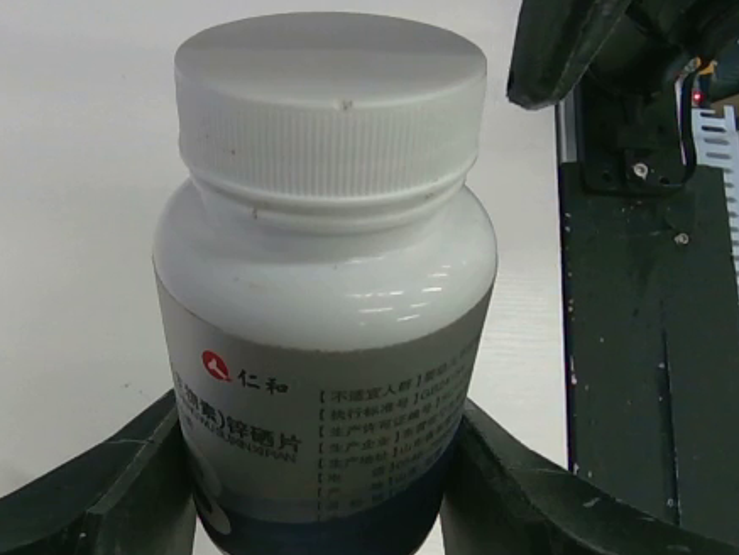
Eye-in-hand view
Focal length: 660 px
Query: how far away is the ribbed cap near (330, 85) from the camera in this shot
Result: 0.073 m
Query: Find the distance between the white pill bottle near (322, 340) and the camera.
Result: 0.080 m
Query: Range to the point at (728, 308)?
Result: 0.449 m
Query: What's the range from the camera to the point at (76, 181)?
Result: 0.413 m
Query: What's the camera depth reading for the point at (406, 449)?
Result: 0.097 m
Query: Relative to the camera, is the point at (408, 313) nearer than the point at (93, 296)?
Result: yep
